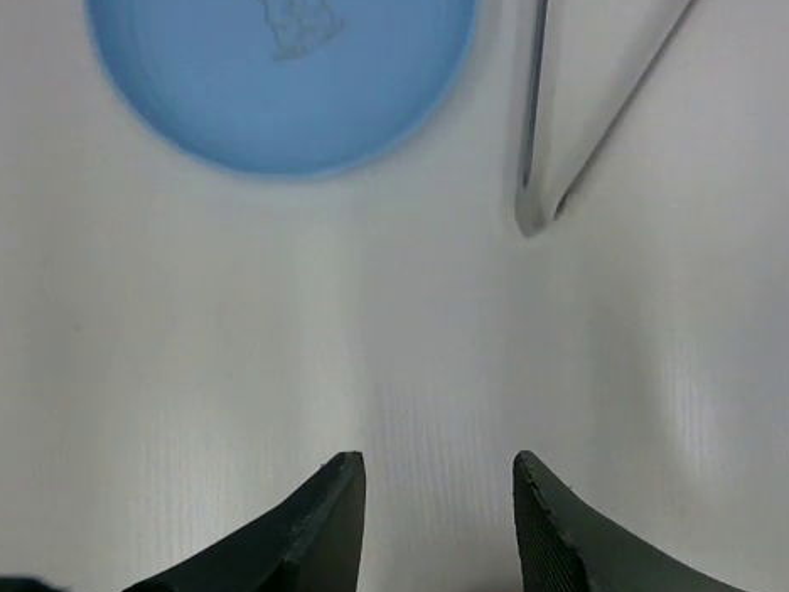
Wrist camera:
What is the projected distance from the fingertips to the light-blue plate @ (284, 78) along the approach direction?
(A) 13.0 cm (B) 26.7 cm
(B)
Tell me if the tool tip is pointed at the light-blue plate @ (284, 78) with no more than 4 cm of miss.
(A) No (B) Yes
(A)
